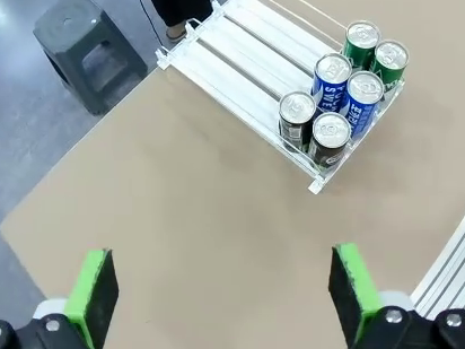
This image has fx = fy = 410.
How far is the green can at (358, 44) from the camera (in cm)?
60.1
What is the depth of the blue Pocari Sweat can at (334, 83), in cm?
57.2
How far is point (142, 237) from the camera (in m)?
0.632
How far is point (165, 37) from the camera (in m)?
1.922
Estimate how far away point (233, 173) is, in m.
0.657
